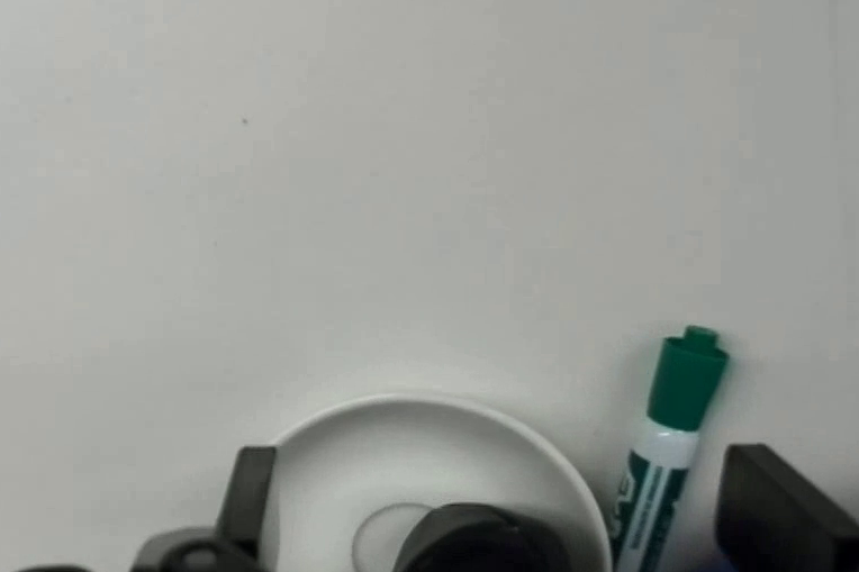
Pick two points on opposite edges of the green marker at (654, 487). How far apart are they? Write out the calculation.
Actual size ≈ 1.7 cm
Edges: (623, 476), (680, 496)
Size in pixels = sqrt((680 - 623)^2 + (496 - 476)^2) = 60 px
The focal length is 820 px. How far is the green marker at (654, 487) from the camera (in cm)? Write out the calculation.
Depth = focal length * actual size / size in pixels = 820 * 1.7 / 60 = 23.2 cm
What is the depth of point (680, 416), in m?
0.230
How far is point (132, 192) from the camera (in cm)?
24.2
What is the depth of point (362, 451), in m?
0.251
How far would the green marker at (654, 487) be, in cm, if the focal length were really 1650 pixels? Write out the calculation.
Depth = focal length * actual size / size in pixels = 1650 * 1.7 / 60 = 46.8 cm
